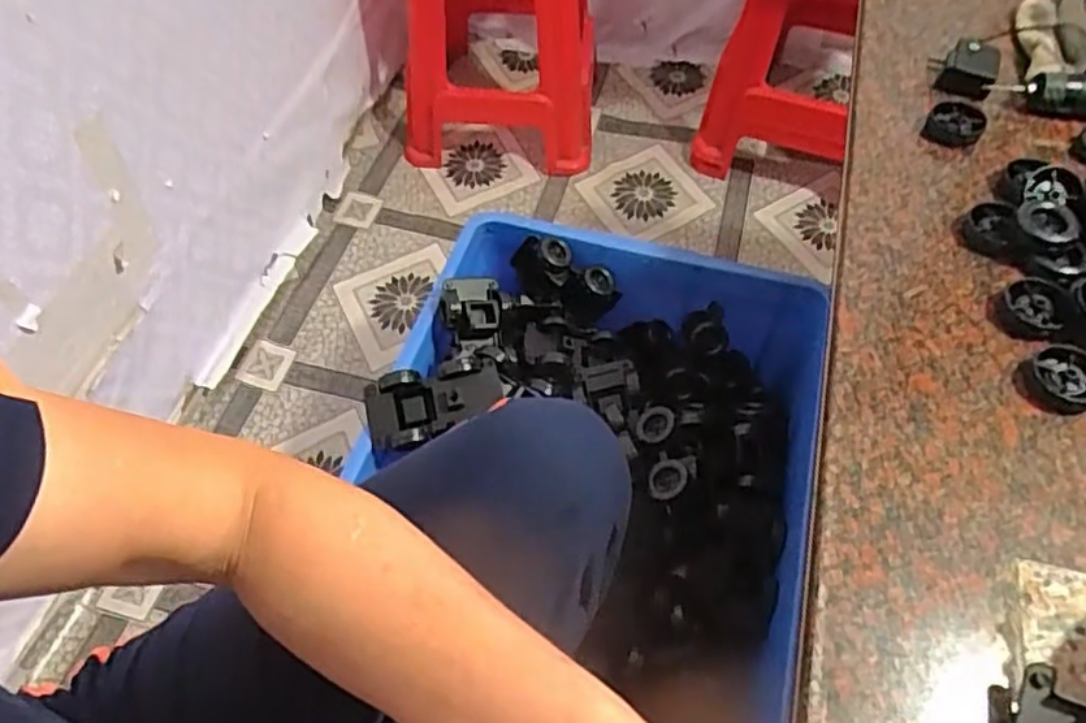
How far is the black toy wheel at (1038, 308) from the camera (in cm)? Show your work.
Edge pixels: (992, 308), (1073, 308)
Real size ≈ 5.9 cm
Size in the image = 1073 - 992 = 81 px
Focal length ≈ 770 px
Depth = focal length × real size / size in the image = 770 × 5.9 / 81 = 56.1 cm
